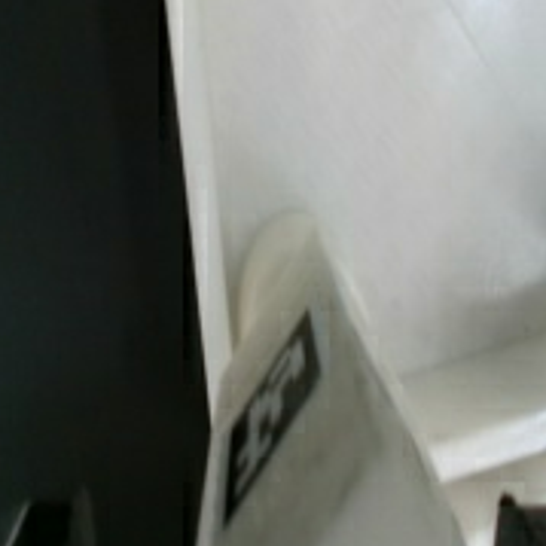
**Estimate how far the spot at pixel (50, 376) lies from the spot at pixel (187, 77) in the physical scene. Use cm.**
6.4

**Estimate how far the spot at pixel (413, 114) lies from the spot at pixel (407, 80) in the physical scene. Use cm.**
0.6

**Estimate how far the spot at pixel (28, 391) lies from the spot at pixel (373, 260) in the physical scene. Use cm.**
10.5

**Tell me the distance from the viewpoint to the spot at pixel (407, 80). Use cm.**
13.9

**Estimate the camera's range to the spot at pixel (144, 513). Use cm.**
15.2

**What's the depth of the spot at pixel (413, 114) in this frame? Use cm.**
14.1

